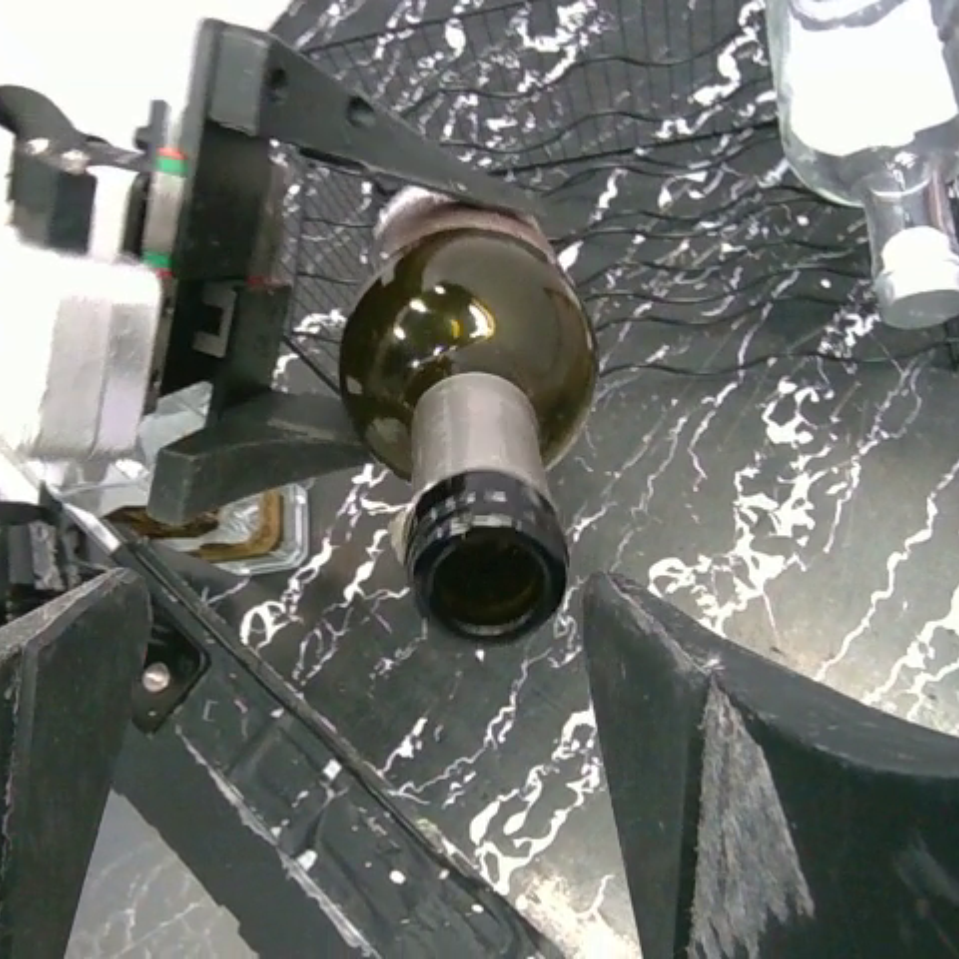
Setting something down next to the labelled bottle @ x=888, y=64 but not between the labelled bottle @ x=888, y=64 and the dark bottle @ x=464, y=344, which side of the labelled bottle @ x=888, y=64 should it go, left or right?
Right

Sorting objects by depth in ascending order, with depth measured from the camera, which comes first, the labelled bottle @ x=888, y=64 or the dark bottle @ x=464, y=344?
The dark bottle

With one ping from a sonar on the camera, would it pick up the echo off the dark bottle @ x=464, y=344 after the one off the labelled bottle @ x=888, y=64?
No

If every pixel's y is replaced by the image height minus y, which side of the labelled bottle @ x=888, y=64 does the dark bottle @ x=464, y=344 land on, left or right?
Left

